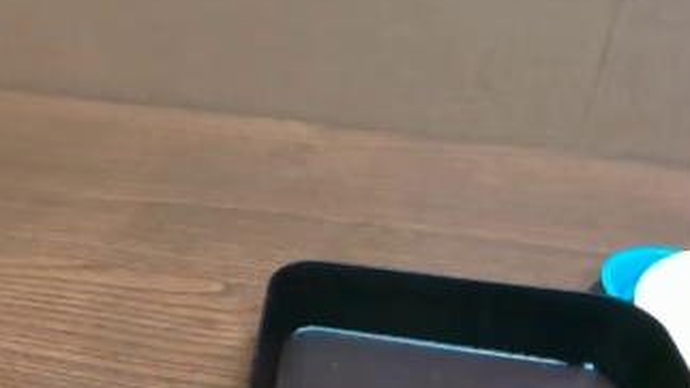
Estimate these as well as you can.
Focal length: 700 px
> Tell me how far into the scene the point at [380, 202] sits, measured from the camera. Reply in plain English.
Approximately 20.1 inches.
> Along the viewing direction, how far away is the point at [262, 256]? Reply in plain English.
17.0 inches from the camera.
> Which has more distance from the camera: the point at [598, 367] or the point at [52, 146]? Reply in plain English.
Looks like the point at [52, 146].
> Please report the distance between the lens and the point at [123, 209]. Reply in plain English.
Roughly 18.1 inches.
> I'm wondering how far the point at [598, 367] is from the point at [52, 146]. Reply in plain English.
It comes to 16.2 inches.
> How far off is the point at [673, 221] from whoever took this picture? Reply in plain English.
The camera is 21.0 inches from the point at [673, 221].
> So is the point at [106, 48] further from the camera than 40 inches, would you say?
No
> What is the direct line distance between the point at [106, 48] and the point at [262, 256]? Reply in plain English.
It's about 11.4 inches.
